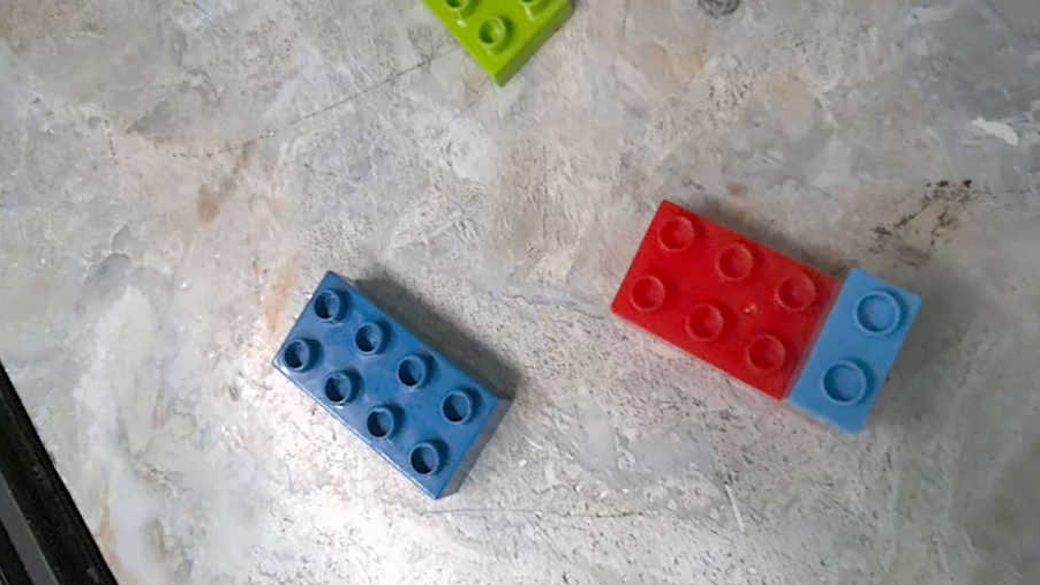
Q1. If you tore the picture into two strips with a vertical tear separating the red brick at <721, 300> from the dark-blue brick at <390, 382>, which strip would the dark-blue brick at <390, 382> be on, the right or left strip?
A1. Left

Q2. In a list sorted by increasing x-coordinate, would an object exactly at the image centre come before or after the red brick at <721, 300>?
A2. Before

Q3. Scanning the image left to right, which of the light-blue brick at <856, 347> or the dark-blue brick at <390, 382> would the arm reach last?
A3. The light-blue brick

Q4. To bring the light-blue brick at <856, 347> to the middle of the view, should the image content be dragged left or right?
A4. Left

